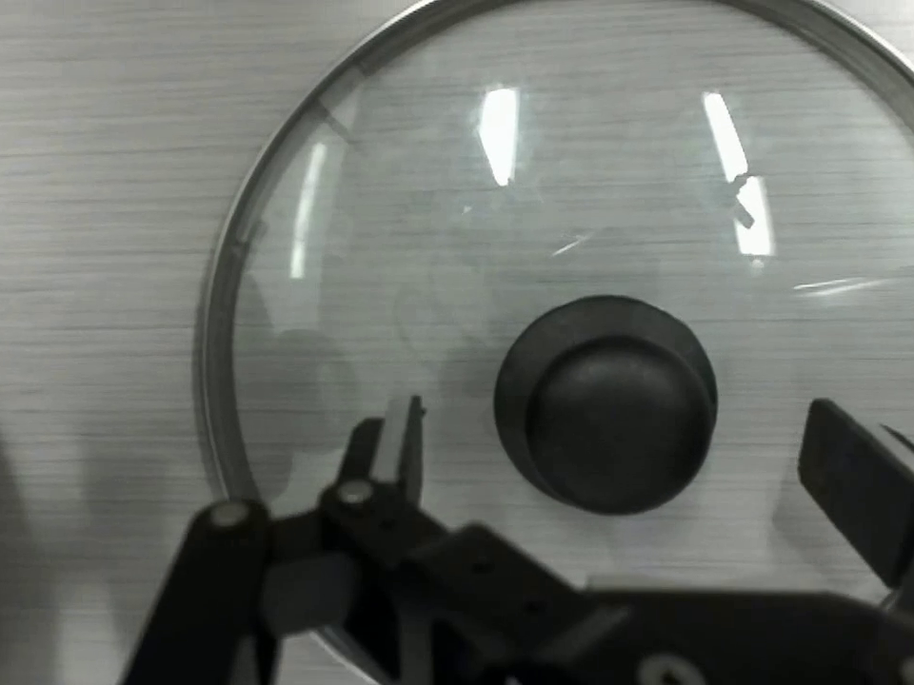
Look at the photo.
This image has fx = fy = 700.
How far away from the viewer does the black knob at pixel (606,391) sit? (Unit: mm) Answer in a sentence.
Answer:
In camera coordinates, the black knob at pixel (606,391) has a depth of 171 mm.
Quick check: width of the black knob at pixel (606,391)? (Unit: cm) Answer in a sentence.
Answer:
A grasp on the black knob at pixel (606,391) requires a jaw opening of about 5.6 cm.
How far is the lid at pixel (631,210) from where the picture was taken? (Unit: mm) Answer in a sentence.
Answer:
The estimated depth of the lid at pixel (631,210) from the camera is 217 mm.
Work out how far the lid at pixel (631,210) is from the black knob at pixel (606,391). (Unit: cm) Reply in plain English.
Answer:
Straight-line distance, the lid at pixel (631,210) to the black knob at pixel (606,391): 7.2 cm.
